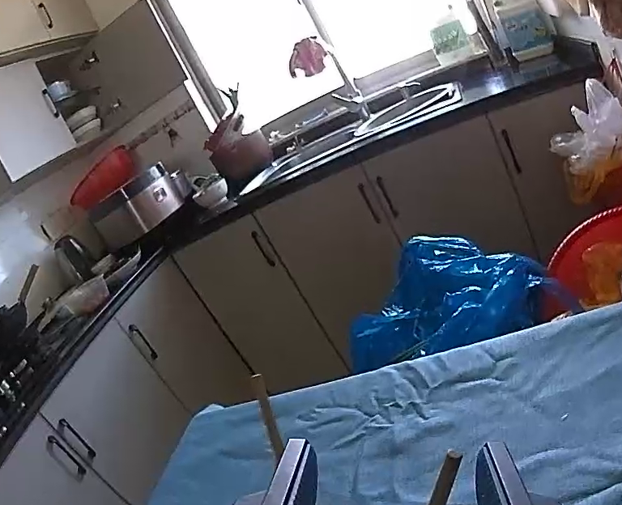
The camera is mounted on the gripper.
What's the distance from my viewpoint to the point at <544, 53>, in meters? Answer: 1.438 m.
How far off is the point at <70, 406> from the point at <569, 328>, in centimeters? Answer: 112.8 cm.
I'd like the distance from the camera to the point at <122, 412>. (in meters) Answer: 1.243 m.
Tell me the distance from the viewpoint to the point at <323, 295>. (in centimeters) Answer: 159.2 cm.
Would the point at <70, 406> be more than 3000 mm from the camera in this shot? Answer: No.
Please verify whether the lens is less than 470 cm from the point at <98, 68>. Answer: Yes.
